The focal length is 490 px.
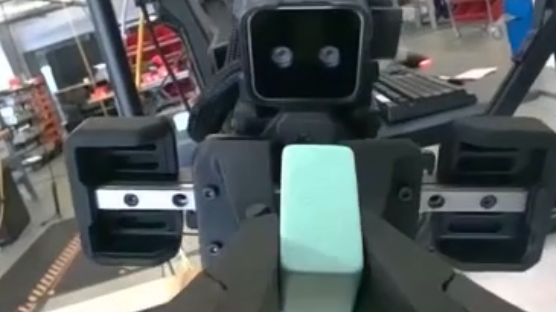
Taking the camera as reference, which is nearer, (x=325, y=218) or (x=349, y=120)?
(x=325, y=218)

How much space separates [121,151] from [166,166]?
1.9cm

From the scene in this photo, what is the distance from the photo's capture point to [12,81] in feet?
16.139

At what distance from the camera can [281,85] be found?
195 millimetres

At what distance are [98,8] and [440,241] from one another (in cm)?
77.2

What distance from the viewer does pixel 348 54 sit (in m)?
0.187

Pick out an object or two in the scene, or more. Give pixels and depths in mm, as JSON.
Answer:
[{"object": "flat strip", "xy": [319, 232], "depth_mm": 93}]

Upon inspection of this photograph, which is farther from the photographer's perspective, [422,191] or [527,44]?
[527,44]

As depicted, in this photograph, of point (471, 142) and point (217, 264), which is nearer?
point (217, 264)

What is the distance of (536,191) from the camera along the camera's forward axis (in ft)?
0.614

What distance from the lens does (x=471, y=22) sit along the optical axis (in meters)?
5.248

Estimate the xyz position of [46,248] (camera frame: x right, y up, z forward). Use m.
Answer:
(-1.690, -0.676, 3.571)

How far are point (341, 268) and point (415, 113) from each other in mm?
854

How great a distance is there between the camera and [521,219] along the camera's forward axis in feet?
0.642

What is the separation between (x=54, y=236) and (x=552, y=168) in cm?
408.9

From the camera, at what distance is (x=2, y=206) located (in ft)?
13.065

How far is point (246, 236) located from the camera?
9.0cm

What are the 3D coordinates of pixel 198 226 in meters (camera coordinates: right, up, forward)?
(-0.029, -0.026, 0.183)
